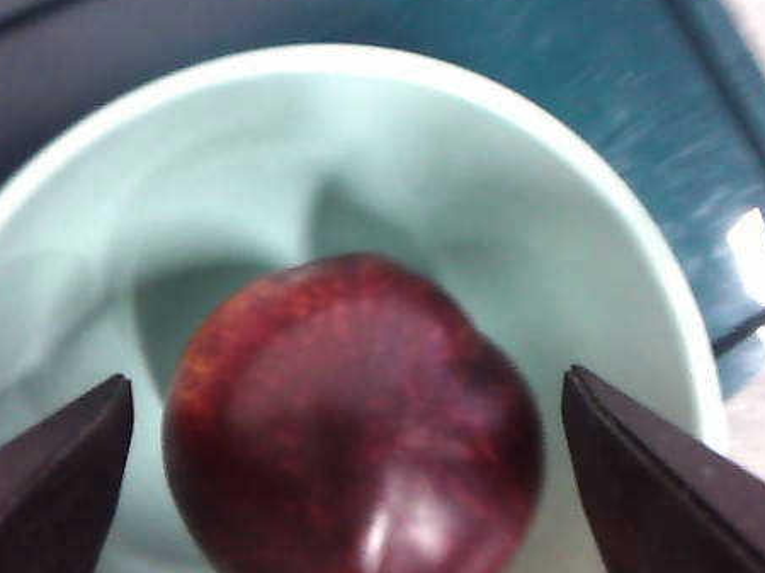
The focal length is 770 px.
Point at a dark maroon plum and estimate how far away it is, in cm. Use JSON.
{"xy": [356, 439], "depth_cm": 10.6}
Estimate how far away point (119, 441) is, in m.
0.116
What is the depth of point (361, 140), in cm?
14.6
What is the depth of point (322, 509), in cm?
10.4
